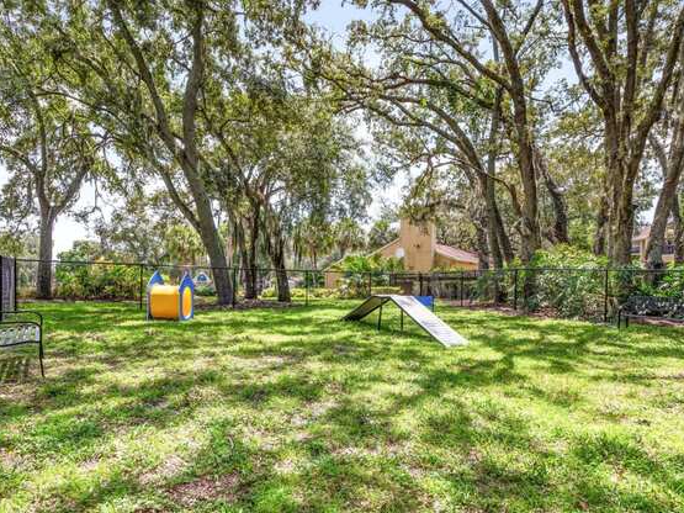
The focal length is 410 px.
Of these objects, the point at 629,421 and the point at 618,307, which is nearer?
the point at 629,421

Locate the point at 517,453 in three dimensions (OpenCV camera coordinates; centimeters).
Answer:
(126, 143, 305)

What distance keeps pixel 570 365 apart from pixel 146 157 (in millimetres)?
14298

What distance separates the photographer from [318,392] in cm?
436

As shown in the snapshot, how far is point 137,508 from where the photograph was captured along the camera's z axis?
2195 mm

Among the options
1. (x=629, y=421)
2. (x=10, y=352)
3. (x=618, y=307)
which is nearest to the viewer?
(x=629, y=421)

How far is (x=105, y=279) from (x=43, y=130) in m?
5.78

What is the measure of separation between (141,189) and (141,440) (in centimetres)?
1711

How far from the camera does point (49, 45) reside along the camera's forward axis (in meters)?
11.0

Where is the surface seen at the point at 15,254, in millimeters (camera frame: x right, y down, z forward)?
(-15933, -92, 19104)

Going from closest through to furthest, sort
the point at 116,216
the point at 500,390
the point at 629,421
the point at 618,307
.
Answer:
1. the point at 629,421
2. the point at 500,390
3. the point at 618,307
4. the point at 116,216

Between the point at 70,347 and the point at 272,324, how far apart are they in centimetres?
421

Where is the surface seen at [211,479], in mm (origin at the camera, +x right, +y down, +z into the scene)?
(-830, 1408, 2551)

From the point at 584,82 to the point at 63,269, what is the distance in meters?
18.6

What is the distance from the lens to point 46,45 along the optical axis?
11.0m

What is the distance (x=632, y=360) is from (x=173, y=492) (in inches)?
258

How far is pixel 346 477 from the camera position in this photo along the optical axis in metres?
2.60

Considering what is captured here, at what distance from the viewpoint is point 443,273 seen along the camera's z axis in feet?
57.3

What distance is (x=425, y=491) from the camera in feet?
8.16

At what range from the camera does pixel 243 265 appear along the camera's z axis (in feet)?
64.5

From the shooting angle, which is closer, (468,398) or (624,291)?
(468,398)

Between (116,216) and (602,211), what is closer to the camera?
(602,211)

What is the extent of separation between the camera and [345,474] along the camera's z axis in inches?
104
